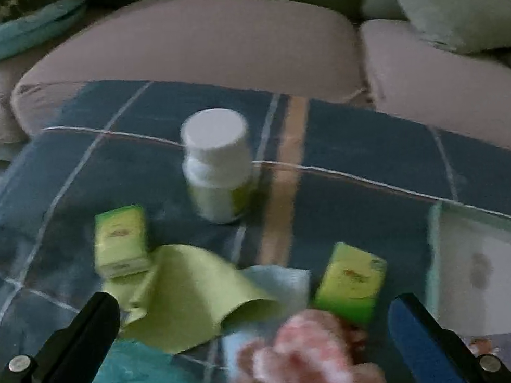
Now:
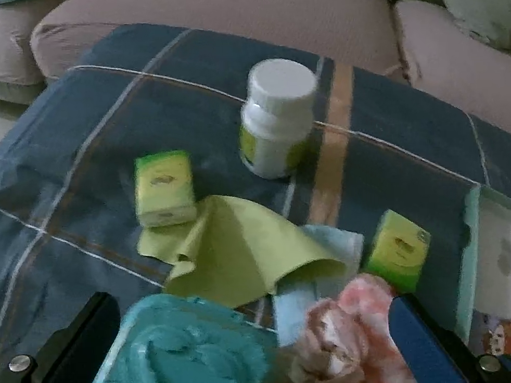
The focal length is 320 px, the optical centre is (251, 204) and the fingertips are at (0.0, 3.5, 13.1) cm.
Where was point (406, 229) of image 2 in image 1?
[358, 259]
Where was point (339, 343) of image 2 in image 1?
[268, 381]
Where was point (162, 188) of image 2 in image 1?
[118, 241]
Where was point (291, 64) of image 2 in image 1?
[222, 112]
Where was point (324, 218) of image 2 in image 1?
[273, 257]
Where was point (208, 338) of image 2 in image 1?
[140, 376]
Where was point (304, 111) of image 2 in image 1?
[239, 155]
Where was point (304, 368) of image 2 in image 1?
out of view
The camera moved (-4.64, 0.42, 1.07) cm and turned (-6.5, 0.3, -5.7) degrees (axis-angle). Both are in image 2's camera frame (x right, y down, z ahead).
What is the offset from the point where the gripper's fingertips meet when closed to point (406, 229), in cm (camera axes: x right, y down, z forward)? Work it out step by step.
Match in image 1: (358, 259)
Lens distortion: too large to triangulate
Estimated depth ≈ 24.1 cm
Right of the camera ≈ 12.7 cm
Down from the camera ≈ 2.0 cm
From the fingertips = (right, down, depth) − fingertips = (12.7, 2.0, 24.1) − (0.0, 3.5, 13.1) = (12.7, -1.5, 11.0) cm
Between the fingers? no
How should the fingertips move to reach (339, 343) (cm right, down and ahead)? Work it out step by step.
Match in image 1: (268, 381)
Lens distortion: too large to triangulate
Estimated depth ≈ 15.2 cm
Right of the camera ≈ 4.6 cm
Down from the camera ≈ 7.3 cm
From the fingertips = (right, down, depth) − fingertips = (4.6, 7.3, 15.2) − (0.0, 3.5, 13.1) = (4.6, 3.8, 2.1) cm
Between the fingers? no
